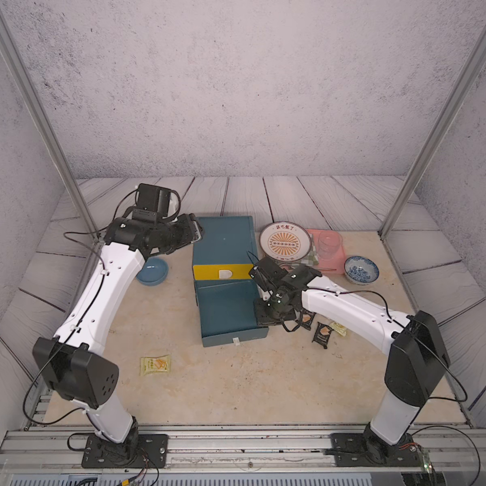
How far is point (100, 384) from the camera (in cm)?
46.3
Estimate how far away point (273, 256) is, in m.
1.13
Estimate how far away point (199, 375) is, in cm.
87.5
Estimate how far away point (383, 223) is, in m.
1.24
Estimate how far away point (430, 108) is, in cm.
90.4
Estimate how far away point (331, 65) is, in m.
0.82
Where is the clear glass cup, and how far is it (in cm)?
(329, 242), 114.5 cm
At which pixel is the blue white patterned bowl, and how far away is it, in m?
(360, 270), 1.089 m
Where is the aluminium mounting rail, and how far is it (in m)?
(192, 450), 0.761 m
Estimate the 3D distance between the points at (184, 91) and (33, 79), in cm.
41.0
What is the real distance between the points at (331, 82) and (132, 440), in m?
1.03
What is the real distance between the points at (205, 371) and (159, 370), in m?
0.13
